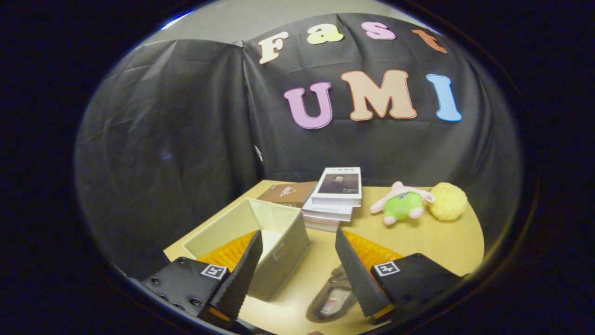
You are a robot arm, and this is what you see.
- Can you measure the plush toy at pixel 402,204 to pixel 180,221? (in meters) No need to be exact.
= 1.01
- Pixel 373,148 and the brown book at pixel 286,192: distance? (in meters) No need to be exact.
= 0.55
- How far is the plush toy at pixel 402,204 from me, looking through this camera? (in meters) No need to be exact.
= 0.40
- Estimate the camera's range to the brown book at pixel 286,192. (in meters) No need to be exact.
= 0.66
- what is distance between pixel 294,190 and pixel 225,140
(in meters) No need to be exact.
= 0.59
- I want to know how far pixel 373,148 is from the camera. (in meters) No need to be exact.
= 0.78
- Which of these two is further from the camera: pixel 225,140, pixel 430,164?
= pixel 225,140
